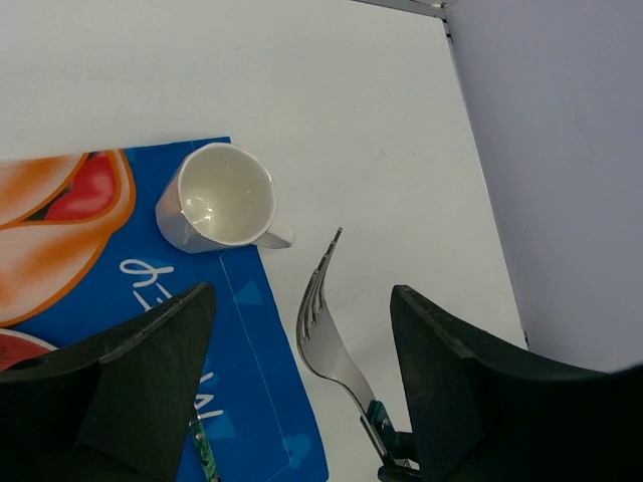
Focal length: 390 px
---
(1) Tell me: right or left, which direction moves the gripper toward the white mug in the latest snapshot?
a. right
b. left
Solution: b
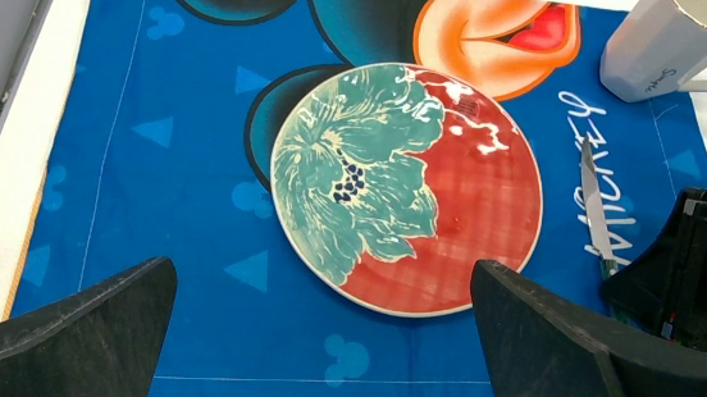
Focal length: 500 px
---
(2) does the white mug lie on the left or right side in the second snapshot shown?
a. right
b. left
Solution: a
